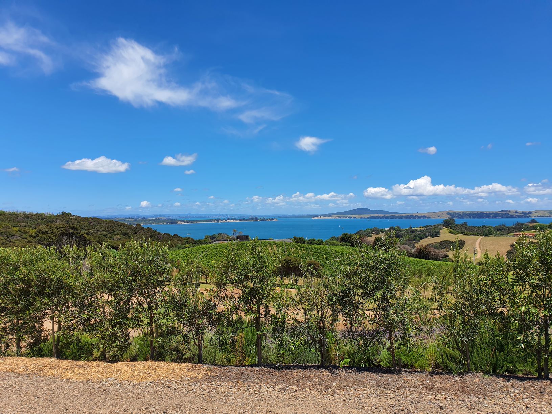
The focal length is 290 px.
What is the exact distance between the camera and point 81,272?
33.7 feet

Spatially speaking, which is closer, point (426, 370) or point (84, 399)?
point (84, 399)

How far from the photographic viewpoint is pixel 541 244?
23.4 ft

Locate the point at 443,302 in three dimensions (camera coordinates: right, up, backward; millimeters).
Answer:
(4585, -2609, -7887)

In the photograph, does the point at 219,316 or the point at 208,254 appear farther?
the point at 208,254

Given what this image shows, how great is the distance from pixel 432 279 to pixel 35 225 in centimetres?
8344

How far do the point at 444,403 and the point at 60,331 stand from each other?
1146cm

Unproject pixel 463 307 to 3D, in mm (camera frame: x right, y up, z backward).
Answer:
(5000, -2678, -7715)

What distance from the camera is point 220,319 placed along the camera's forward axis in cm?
877

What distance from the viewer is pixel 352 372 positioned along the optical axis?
7.69 metres

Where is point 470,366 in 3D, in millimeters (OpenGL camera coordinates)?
(5344, -4387, -7930)

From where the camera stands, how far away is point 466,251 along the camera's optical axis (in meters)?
8.10

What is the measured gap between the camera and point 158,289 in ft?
29.5

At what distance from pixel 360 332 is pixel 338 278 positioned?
174cm

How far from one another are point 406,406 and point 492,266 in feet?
13.9

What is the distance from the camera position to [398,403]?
609 cm

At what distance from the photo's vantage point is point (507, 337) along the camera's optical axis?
770cm

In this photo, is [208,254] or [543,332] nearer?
[543,332]

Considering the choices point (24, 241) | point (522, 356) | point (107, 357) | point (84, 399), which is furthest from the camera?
point (24, 241)

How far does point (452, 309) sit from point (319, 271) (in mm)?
3781

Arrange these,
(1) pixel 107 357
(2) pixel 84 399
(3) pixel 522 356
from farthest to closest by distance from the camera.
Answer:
(1) pixel 107 357 → (3) pixel 522 356 → (2) pixel 84 399

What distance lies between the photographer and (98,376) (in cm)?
768

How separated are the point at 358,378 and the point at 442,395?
1.85m
